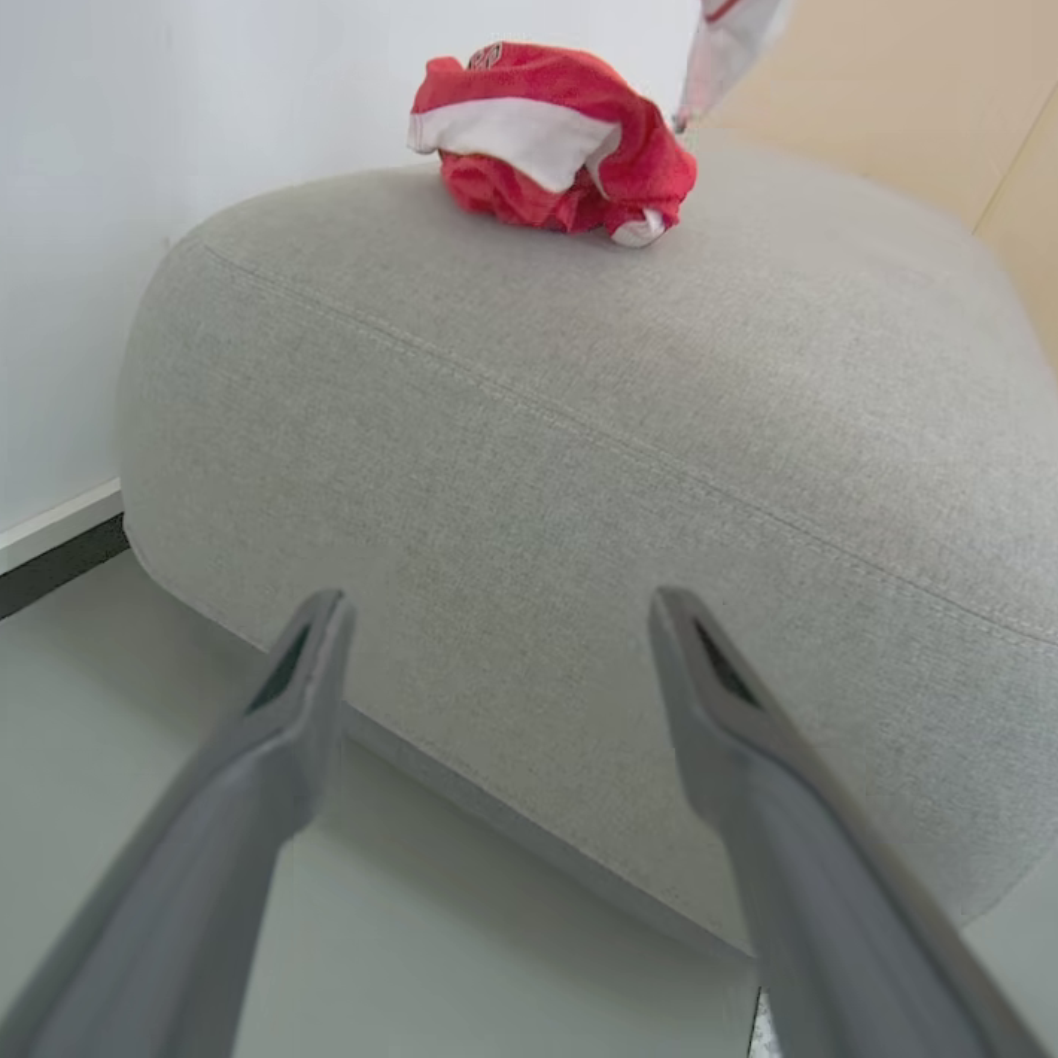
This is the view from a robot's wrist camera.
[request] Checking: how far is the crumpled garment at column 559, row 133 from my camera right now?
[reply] 35.1 cm
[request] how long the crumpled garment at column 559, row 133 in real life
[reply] 16.1 cm
